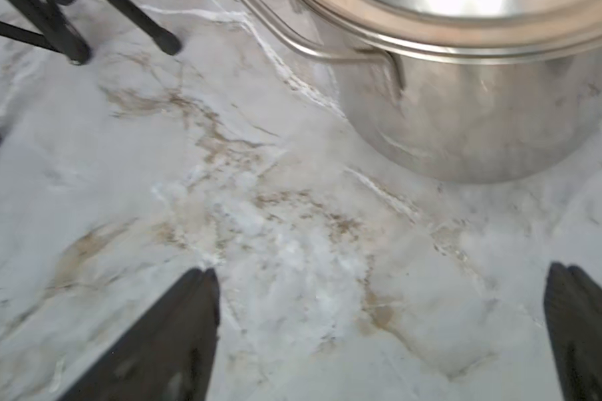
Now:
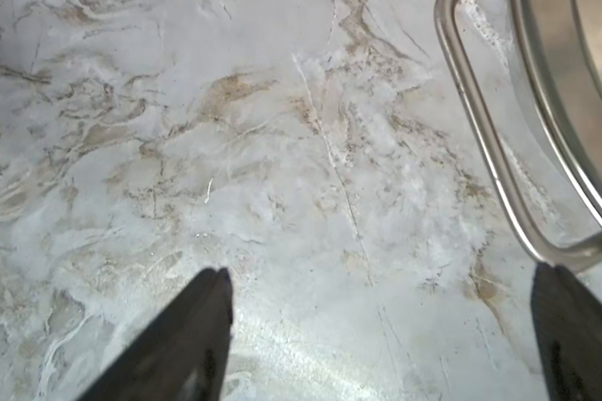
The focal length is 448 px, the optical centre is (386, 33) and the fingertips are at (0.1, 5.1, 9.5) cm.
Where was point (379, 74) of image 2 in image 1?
[239, 168]
